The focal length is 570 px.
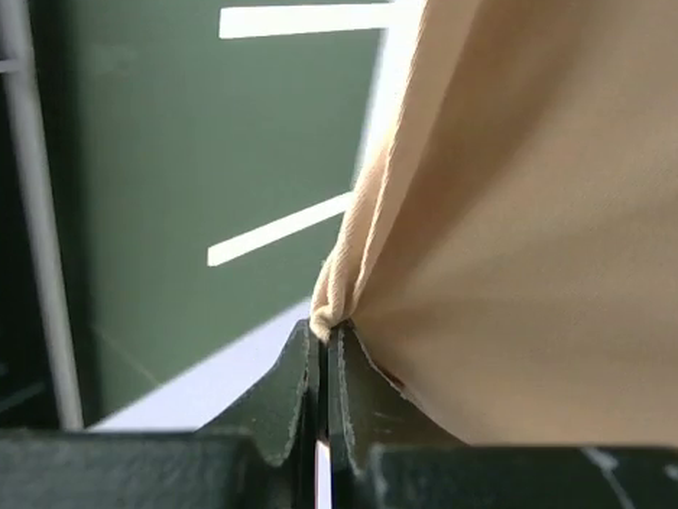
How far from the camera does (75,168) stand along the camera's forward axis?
124.4cm

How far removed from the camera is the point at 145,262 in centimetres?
121.9

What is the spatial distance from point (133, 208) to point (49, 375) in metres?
0.711

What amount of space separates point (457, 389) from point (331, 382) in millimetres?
74

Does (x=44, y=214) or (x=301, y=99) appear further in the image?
(x=44, y=214)

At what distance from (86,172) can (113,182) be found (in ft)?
0.311

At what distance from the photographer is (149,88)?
1026 mm

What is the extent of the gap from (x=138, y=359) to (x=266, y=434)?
55.26 inches

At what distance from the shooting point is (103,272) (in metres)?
1.327

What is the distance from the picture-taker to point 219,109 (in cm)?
95.0

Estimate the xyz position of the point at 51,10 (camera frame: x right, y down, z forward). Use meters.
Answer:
(-0.567, -0.479, 1.103)

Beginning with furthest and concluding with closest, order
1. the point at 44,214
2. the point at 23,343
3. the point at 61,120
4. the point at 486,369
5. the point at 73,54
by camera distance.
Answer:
1. the point at 23,343
2. the point at 44,214
3. the point at 61,120
4. the point at 73,54
5. the point at 486,369

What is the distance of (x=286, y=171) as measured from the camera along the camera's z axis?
91.5cm

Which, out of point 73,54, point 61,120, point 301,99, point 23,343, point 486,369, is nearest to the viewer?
point 486,369

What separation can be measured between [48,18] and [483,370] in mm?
1243

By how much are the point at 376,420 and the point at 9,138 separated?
1.471m

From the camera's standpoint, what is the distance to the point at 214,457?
33mm

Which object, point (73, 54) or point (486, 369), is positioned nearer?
point (486, 369)

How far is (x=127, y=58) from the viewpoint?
1.030 metres

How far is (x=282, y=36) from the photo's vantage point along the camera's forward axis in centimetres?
82.9

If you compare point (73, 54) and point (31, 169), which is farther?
point (31, 169)

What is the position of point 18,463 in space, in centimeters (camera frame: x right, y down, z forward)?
(-1.9, 1.2, 3.3)

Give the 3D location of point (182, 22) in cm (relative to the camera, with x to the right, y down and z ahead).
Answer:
(-25.7, -38.2, 92.8)
